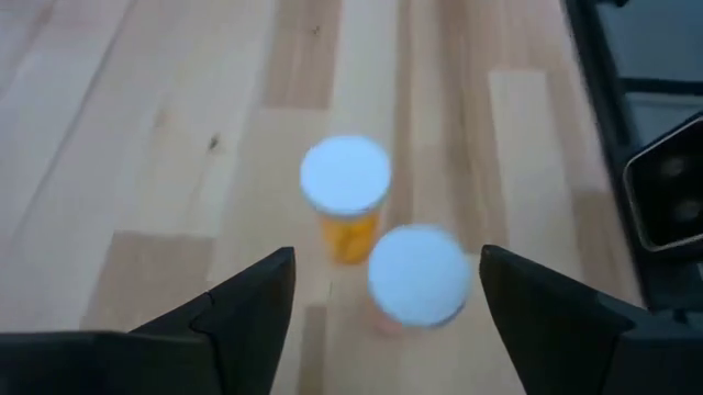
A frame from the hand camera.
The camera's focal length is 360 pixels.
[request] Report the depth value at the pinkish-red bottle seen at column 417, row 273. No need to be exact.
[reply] 4 inches
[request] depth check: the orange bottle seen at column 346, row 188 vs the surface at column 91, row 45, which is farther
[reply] the surface at column 91, row 45
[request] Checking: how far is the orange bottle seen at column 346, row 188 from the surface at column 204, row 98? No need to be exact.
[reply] 5 inches
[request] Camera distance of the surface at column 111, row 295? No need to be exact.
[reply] 6 inches
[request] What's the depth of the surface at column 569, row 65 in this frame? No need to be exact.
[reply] 8 inches
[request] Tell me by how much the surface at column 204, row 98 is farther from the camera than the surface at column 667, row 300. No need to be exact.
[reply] 2 inches
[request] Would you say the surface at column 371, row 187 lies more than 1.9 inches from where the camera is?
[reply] yes
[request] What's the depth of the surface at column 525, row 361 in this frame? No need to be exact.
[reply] 3 inches
